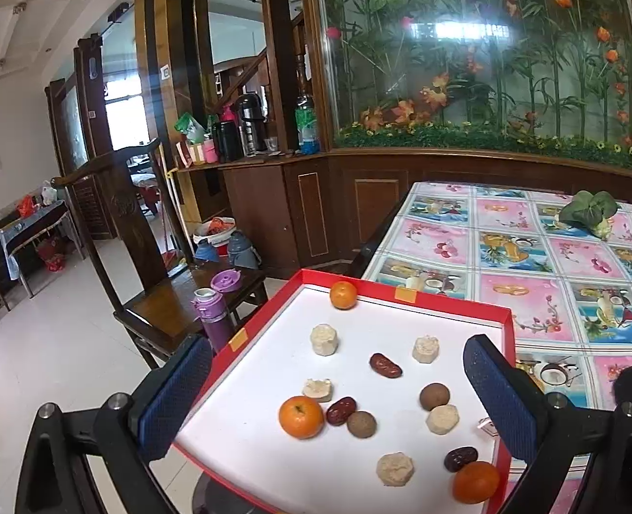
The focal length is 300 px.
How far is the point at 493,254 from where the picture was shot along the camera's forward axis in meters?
0.419

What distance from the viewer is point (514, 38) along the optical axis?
2.855 ft

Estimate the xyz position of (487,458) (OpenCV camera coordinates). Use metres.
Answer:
(0.127, 0.157, 0.165)

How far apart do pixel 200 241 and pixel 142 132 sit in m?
3.099

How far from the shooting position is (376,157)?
1.375m

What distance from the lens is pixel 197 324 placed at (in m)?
0.782

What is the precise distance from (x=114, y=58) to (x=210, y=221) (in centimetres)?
387.1

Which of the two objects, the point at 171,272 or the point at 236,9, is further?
the point at 236,9

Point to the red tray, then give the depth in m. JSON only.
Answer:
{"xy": [507, 324], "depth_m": 0.268}

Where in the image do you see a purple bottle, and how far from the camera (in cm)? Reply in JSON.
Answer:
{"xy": [214, 319], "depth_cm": 54.9}

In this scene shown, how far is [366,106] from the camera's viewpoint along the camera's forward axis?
1.359 meters

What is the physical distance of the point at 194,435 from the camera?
213 millimetres

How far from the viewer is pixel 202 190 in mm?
1973

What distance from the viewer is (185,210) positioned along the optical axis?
200.9cm

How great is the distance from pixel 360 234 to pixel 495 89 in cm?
104.0

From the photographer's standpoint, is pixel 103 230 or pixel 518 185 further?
pixel 103 230

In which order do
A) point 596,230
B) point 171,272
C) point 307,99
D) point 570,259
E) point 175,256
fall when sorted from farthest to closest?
point 175,256 → point 307,99 → point 171,272 → point 596,230 → point 570,259

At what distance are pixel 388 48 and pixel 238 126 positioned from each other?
3.196ft

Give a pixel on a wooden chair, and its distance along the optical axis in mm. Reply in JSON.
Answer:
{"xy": [145, 260], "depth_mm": 934}

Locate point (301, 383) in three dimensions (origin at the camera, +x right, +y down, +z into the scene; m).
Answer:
(-0.014, 0.115, 0.260)
